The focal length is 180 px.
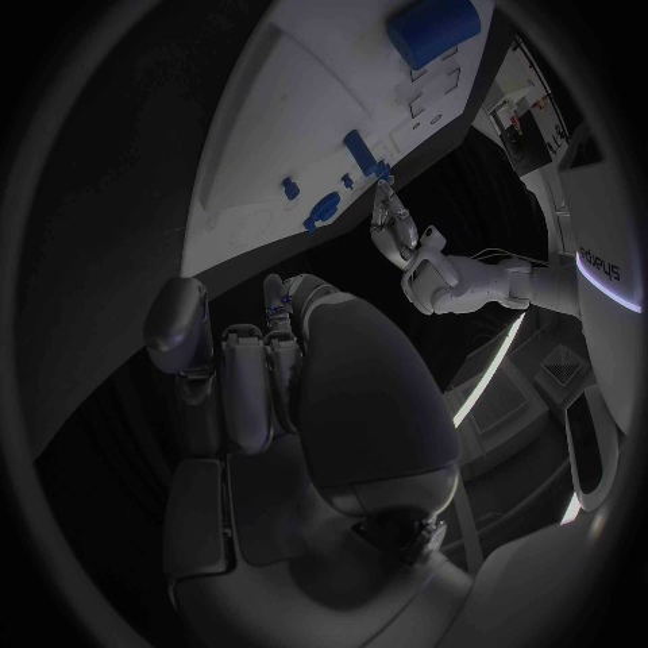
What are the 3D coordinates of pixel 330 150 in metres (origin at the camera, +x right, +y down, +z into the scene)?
(0.009, -0.134, 0.145)

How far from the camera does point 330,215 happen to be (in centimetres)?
31.1

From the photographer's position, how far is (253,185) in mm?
125

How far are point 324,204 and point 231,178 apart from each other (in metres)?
0.21

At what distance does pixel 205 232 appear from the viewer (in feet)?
0.50

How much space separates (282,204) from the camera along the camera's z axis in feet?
0.70

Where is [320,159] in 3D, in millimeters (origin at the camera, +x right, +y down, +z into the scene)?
(0, -130, 152)

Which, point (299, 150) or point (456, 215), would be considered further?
point (456, 215)

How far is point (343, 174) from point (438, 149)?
39.6 centimetres

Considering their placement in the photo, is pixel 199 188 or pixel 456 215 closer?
pixel 199 188

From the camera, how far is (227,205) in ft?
0.41

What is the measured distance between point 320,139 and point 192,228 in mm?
130

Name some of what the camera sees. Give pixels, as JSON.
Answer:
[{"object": "board", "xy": [312, 81]}]

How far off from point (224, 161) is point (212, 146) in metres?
0.01

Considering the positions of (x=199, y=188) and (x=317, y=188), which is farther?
(x=317, y=188)

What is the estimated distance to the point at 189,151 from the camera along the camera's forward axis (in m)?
0.08

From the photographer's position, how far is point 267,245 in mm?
316

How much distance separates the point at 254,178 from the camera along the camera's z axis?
0.12m
